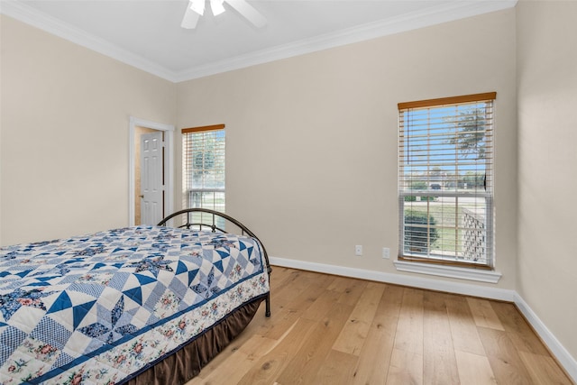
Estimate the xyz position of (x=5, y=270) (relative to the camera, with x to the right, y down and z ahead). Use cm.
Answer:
(-150, 42, 149)

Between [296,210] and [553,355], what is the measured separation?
2.67 metres

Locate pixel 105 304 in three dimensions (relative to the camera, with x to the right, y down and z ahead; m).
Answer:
(-0.81, 0.49, 1.24)

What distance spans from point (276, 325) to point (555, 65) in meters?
2.78

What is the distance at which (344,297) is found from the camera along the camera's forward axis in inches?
112

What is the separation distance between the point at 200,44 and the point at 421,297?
13.3ft

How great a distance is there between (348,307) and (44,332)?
7.33 ft

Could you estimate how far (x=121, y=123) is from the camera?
395 centimetres

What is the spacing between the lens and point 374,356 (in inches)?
74.1

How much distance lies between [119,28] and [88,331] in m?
3.56

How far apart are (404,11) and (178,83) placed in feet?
11.6

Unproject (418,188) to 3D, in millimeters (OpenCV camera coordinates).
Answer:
(1455, -40, 3141)

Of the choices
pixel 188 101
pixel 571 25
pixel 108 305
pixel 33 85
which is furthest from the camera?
pixel 188 101

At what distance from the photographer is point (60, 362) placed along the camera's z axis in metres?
1.05

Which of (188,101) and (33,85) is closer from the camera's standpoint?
(33,85)

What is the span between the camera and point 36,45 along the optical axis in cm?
307

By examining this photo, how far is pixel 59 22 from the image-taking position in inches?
125

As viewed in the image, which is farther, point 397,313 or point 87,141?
point 87,141

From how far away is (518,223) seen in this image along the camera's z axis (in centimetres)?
265

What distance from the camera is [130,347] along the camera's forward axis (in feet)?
4.22

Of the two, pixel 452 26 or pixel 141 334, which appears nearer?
pixel 141 334

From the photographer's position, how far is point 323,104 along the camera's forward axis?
359 cm

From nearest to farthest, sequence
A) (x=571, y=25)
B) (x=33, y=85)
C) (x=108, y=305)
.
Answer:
1. (x=108, y=305)
2. (x=571, y=25)
3. (x=33, y=85)
